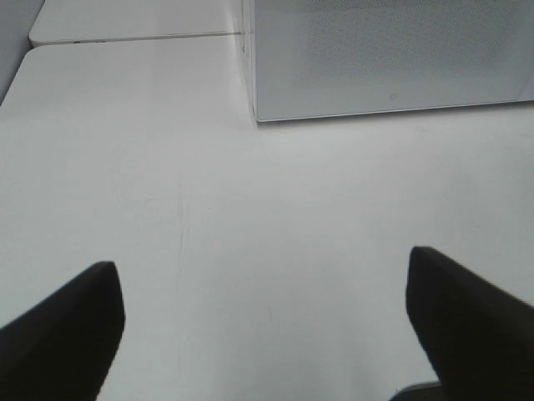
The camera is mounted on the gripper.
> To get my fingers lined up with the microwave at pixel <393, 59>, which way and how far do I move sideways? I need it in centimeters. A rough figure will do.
right: 16
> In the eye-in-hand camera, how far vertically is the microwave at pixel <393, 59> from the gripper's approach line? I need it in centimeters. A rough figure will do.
up: 3
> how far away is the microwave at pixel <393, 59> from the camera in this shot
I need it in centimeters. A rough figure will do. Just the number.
48
